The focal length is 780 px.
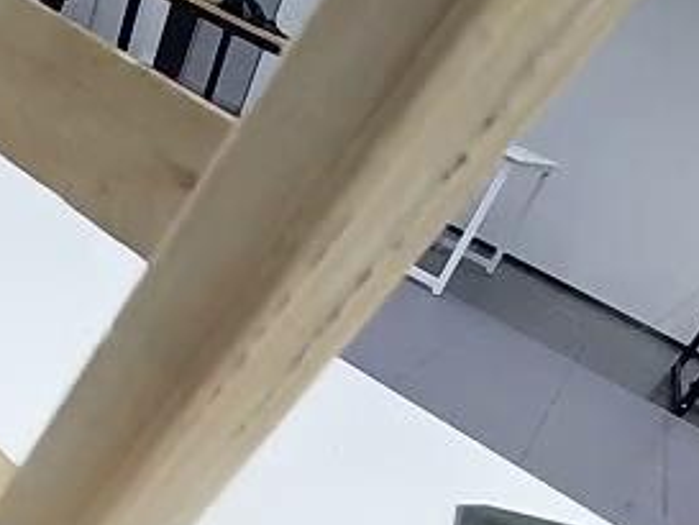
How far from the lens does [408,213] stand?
4.29 inches

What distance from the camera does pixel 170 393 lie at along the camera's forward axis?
0.106m

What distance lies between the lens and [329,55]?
9.7 cm

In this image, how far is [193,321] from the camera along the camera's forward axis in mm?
104

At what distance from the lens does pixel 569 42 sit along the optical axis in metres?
0.108

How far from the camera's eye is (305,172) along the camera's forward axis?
0.098 meters

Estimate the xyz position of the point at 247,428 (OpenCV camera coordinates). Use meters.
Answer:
(-0.016, 0.027, 0.123)

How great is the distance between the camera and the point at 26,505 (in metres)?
0.116

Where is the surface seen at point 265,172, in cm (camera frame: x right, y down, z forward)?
(-1.1, -1.1, 10.0)

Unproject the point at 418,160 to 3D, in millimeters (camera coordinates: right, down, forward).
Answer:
(8, -12, 101)

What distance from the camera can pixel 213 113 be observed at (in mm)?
122

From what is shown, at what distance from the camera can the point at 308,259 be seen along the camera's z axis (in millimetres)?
100
